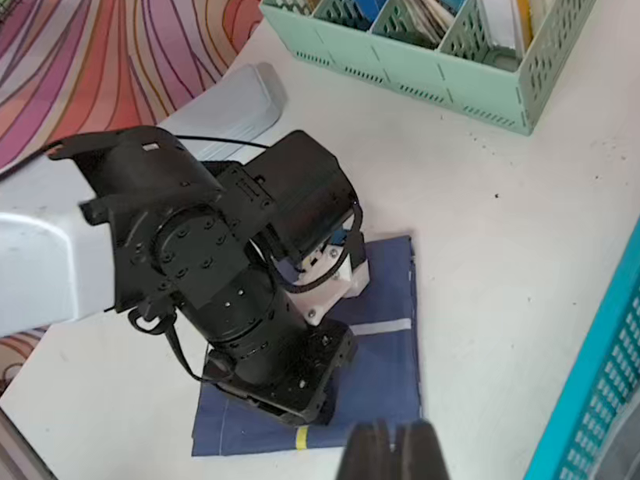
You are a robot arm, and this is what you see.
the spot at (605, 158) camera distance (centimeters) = 43.9
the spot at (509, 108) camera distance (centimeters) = 45.2
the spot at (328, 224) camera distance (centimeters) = 36.2
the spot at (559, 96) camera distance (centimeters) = 48.0
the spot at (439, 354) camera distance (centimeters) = 45.0
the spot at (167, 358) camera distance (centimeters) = 56.9
